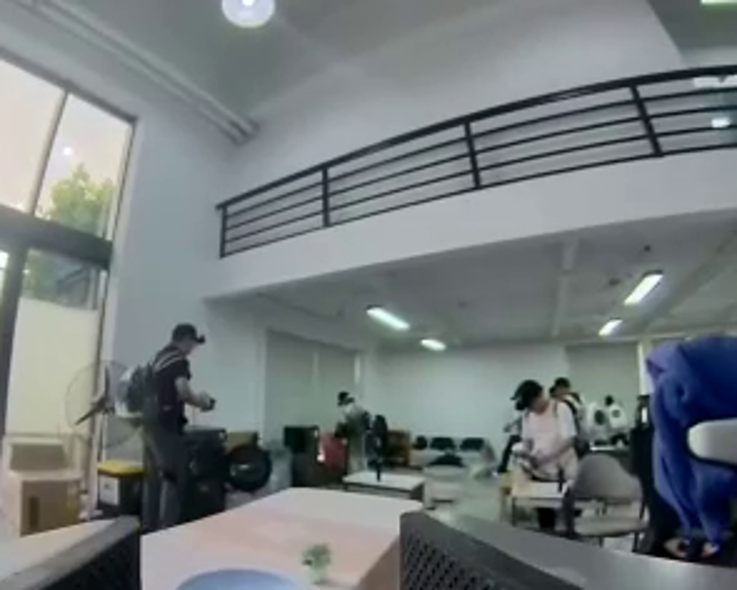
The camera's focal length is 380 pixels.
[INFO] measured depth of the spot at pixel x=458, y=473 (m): 6.25
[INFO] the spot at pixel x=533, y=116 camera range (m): 3.27
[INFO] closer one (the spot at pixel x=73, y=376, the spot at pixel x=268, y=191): spot at pixel x=73, y=376
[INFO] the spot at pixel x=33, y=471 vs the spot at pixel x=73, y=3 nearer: spot at pixel x=33, y=471
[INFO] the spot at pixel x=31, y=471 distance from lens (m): 1.92
